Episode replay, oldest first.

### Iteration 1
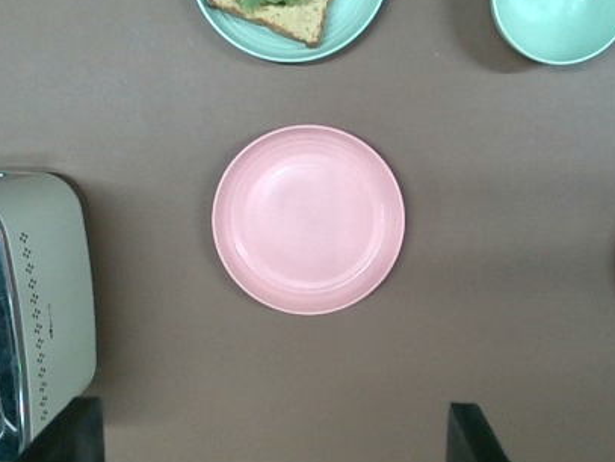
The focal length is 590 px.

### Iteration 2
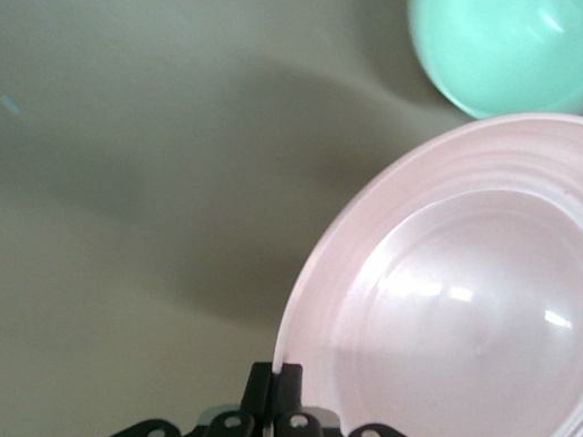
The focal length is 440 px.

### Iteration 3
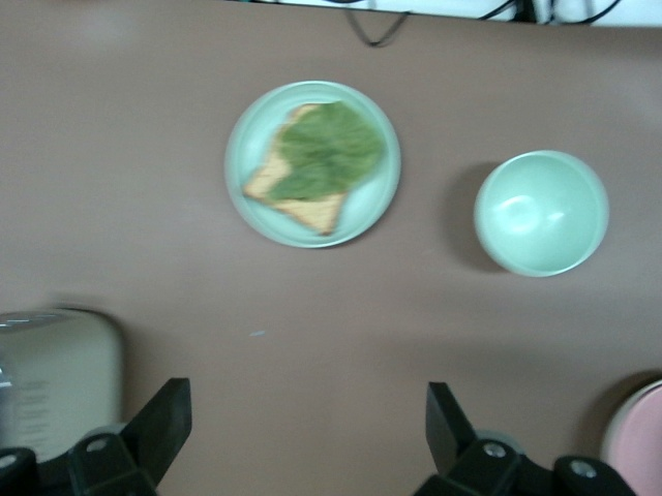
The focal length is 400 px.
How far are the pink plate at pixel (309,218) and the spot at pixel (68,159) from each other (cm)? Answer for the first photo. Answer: 26.1 centimeters
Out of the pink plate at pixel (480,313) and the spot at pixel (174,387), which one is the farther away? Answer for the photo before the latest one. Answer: the spot at pixel (174,387)
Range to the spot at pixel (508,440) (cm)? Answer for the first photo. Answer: 66.5 centimeters
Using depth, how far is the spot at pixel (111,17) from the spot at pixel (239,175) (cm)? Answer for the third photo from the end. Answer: 20.7 centimeters
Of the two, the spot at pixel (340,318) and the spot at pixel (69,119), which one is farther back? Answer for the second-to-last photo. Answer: the spot at pixel (69,119)
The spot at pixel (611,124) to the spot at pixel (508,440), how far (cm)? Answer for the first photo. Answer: 36.5 centimeters
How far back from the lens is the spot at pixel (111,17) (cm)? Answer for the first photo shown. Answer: 59.0 centimeters
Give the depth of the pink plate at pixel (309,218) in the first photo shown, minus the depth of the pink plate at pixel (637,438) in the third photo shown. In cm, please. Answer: 17.1 centimeters
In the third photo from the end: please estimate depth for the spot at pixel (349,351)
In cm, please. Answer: 65.1 centimeters
